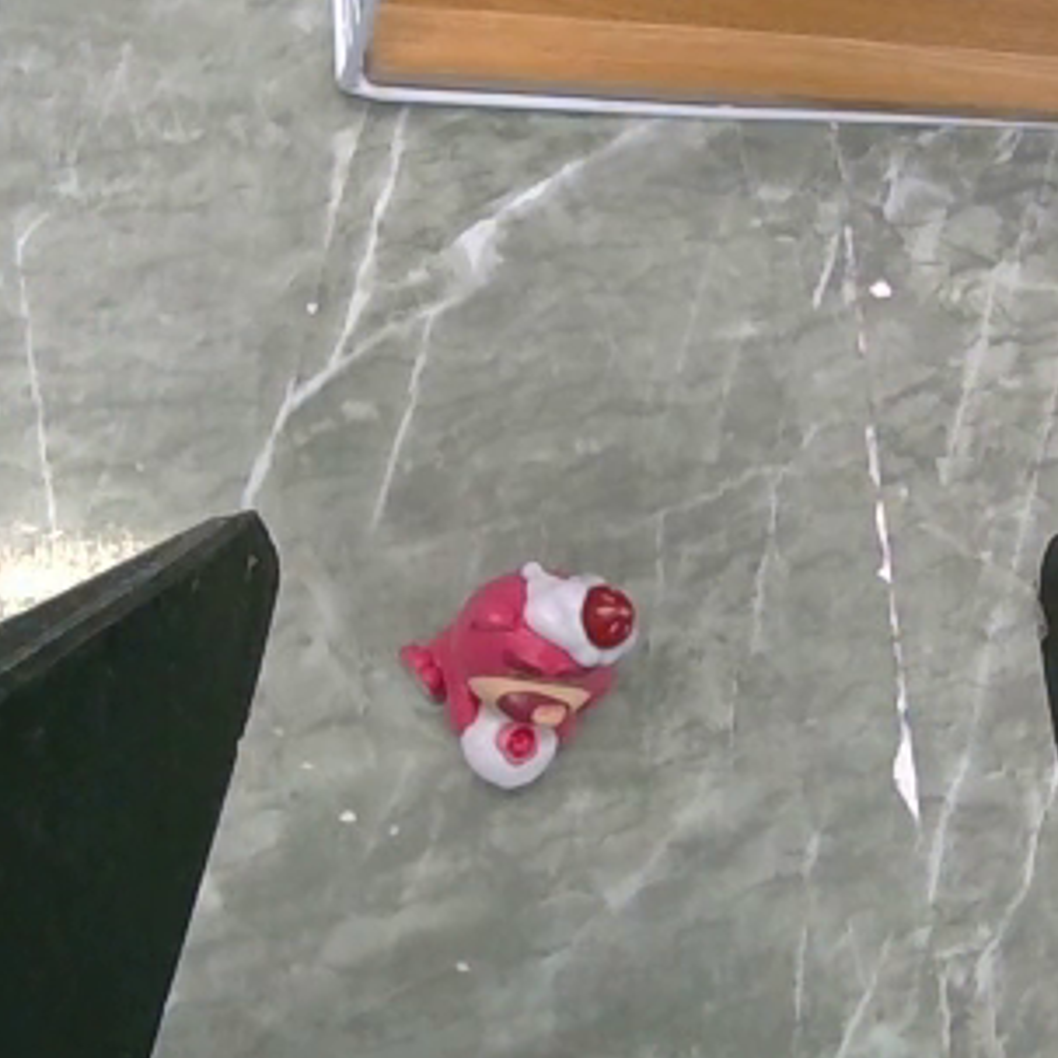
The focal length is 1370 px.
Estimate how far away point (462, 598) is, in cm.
34.4
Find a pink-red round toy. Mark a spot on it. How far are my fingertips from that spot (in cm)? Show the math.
Where the fingertips would meet: at (649, 559), depth: about 14.9 cm
Pink-red round toy: at (525, 658), depth: about 29.1 cm
Ahead = object depth - fingertip depth = 29.1 - 14.9 = 14.2 cm
Right of the fingertips: about -3.2 cm
Down from the fingertips: about 3.8 cm
Distance = sqrt(ahead^2 + right^2 + down^2) = sqrt(14.2^2 + (-3.2)^2 + 3.8^2) = 15.0 cm
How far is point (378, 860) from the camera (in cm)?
32.1
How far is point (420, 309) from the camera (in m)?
0.36
